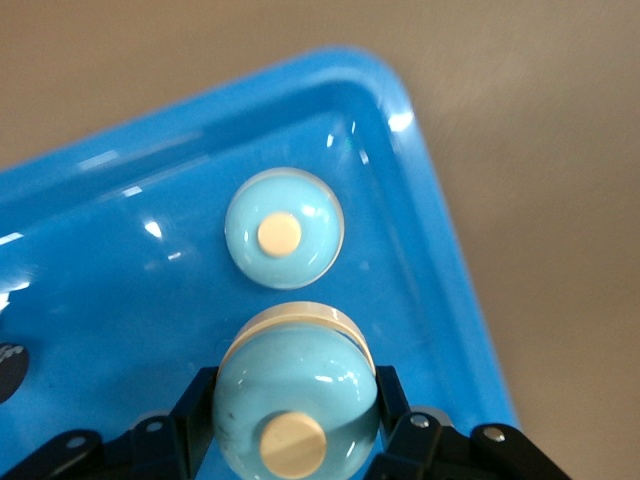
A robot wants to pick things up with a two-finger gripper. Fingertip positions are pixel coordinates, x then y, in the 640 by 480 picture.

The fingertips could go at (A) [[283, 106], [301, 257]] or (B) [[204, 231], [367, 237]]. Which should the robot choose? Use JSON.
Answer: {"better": "B", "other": "finger_hits_object"}

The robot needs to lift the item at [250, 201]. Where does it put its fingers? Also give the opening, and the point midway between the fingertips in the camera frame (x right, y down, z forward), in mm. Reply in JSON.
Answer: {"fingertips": [[228, 172], [342, 279]], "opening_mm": 81, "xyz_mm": [-19, -8, 201]}

